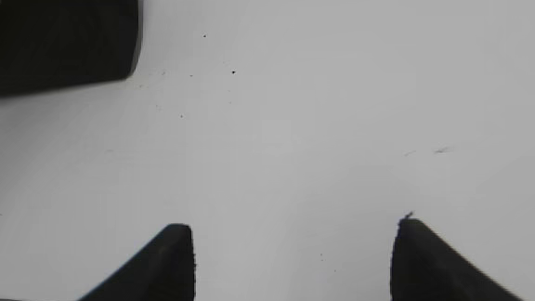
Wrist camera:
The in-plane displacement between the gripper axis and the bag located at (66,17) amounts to 19.2 cm to the left and 2.3 cm up.
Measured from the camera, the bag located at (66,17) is 39.9 cm away.
